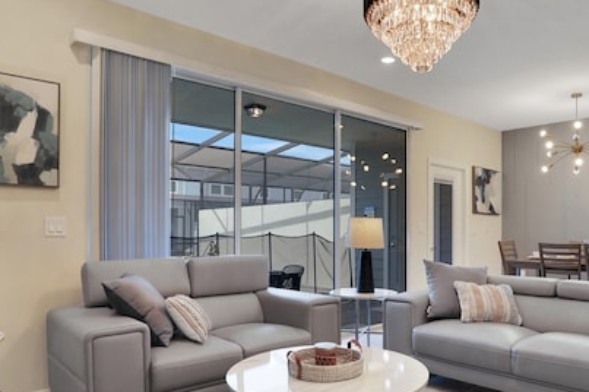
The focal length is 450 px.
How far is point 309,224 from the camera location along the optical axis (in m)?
4.83

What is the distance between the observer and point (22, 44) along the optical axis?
3.12 metres

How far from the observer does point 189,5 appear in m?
3.51

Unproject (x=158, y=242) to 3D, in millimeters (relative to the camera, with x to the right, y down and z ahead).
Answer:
(-1017, 360, 3498)

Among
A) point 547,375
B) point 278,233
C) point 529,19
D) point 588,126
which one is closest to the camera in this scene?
point 547,375

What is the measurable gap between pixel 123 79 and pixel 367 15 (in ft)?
6.09

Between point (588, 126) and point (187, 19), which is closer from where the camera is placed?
point (187, 19)

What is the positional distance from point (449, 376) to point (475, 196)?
4239mm

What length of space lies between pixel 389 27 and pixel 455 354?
6.70 ft

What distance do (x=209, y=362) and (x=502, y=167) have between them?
20.2 ft

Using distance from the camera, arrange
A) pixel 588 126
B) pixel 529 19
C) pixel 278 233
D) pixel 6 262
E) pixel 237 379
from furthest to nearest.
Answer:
pixel 588 126 → pixel 278 233 → pixel 529 19 → pixel 6 262 → pixel 237 379

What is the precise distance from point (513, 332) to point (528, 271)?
13.9 feet

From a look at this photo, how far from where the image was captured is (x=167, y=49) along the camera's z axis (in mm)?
3748

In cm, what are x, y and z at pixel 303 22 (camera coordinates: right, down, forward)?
(9, -136, 371)

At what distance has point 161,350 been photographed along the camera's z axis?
254 centimetres

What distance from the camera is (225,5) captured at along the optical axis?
349 cm

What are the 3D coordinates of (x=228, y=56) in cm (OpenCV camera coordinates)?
(-55, -119, 409)

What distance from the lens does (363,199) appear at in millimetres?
5307

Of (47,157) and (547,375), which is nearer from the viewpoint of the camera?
(547,375)

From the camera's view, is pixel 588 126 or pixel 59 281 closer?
pixel 59 281

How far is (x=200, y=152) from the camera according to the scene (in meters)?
4.02

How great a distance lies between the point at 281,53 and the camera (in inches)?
172

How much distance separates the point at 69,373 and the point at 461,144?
5.63m
